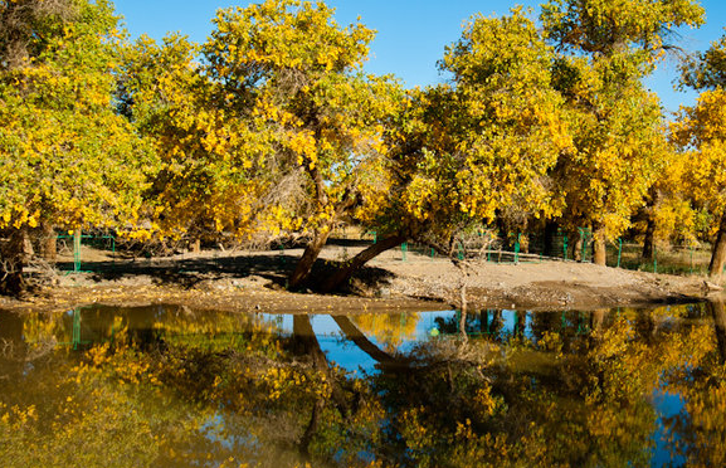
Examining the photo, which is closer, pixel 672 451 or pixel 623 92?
pixel 672 451

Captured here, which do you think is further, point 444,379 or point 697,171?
point 697,171

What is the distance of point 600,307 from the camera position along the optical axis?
2229 centimetres

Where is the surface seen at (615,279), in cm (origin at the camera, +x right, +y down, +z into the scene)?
(974, 179, 2617)

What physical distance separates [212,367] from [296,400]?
271 centimetres

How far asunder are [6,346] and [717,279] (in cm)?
2539

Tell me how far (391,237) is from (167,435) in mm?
12351

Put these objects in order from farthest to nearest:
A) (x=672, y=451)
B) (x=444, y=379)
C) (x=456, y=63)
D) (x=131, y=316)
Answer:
(x=456, y=63) → (x=131, y=316) → (x=444, y=379) → (x=672, y=451)

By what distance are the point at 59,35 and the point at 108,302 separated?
25.2ft

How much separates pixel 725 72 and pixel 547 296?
12.9m

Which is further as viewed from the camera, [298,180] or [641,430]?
[298,180]

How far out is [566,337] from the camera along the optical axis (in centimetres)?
1679

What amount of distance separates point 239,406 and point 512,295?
554 inches

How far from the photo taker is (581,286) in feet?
81.3

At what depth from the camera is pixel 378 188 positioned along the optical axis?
61.9 ft

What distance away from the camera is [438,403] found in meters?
11.2

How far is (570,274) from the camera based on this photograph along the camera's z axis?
2599 centimetres

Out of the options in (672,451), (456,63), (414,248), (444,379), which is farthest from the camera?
(414,248)

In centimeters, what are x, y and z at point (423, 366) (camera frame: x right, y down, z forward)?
(120, 258, 1373)

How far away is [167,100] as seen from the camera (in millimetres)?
22968

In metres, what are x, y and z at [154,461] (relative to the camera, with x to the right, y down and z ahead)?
(-2.48, 2.72, 8.91)

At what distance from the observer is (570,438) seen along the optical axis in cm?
949

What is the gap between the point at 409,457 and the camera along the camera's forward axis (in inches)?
350
